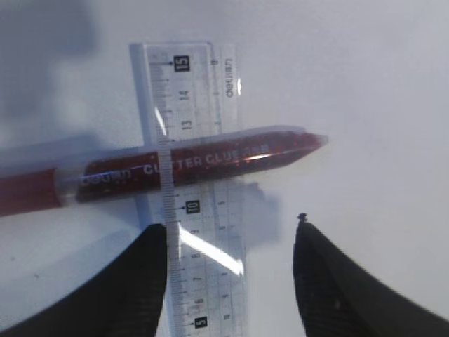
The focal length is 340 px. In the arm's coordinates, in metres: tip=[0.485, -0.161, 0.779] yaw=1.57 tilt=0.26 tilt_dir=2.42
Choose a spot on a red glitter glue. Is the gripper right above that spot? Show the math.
Red glitter glue: pixel (203, 161)
Where the gripper would land: (225, 233)
Gap right in the image ≈ -0.009 m
Gap up in the image ≈ 0.030 m
Image right, in the arm's axes = (cos(yaw), sin(yaw)) = (cos(1.57), sin(1.57)) = (0.001, 1.000)
Image up, in the arm's axes = (-sin(yaw), cos(yaw)) = (-1.000, 0.001)
Move = gap right × image right + gap up × image up = -0.009 × (0.001, 1.000) + 0.030 × (-1.000, 0.001) = (-0.030, -0.009) m
Target = tip + move = (0.485, -0.161) + (-0.030, -0.009) = (0.455, -0.170) m
Distance to move = √((-0.030)² + (-0.009)²) = 0.031 m
Lined up (within 0.02 m)? 0.031 ≥ 0.02, so no
